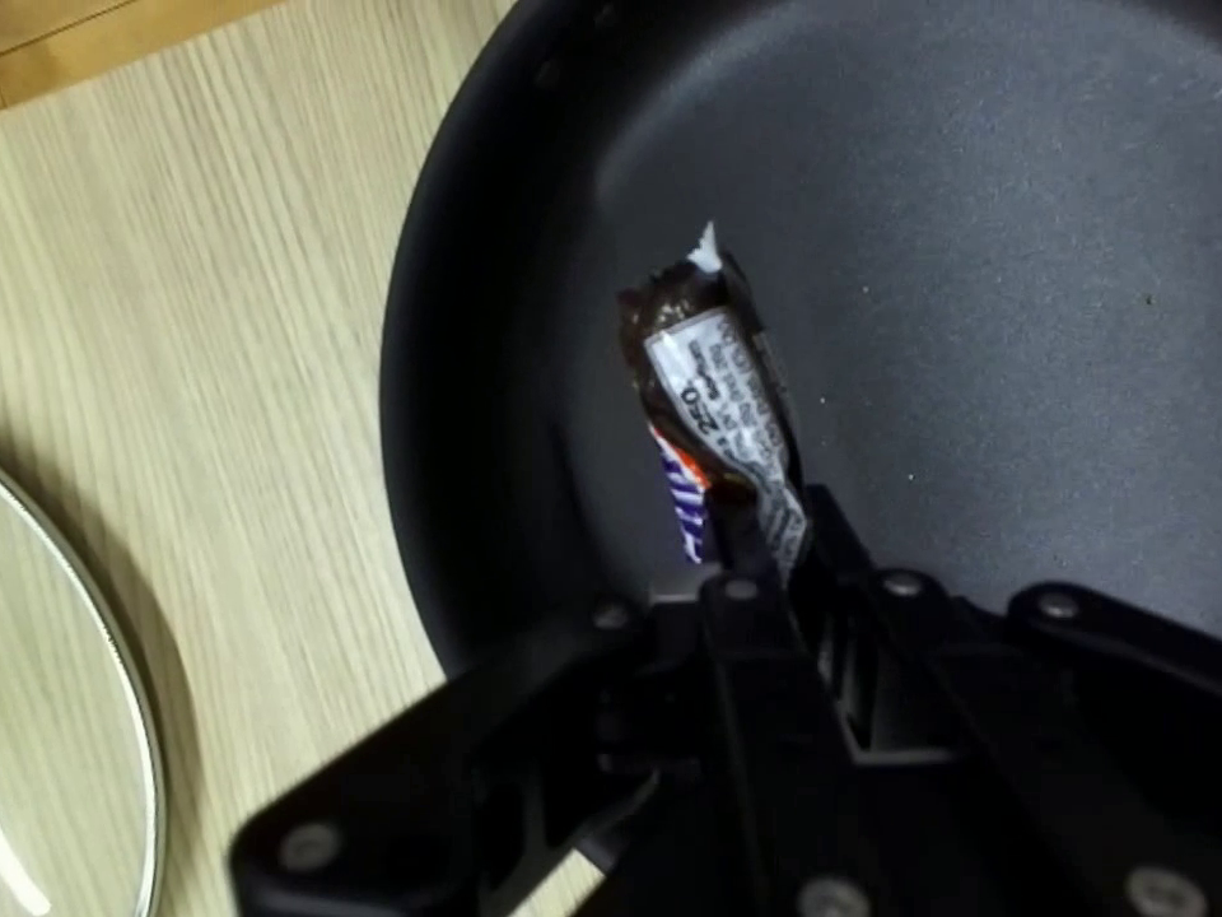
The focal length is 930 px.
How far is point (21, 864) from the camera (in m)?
0.323
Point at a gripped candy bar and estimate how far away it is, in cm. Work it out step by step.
Position in the image: (691, 333)
Endpoints: (651, 431), (778, 391)
Span in pixels = sqrt((778 - 651)^2 + (431 - 391)^2) = 133 px
True span ≈ 2.3 cm
Depth = focal length * true span / span in pixels = 930 * 2.3 / 133 = 16.1 cm
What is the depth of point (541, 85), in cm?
23.5
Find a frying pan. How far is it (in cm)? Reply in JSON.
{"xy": [1054, 199], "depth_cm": 24.3}
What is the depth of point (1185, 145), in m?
0.236
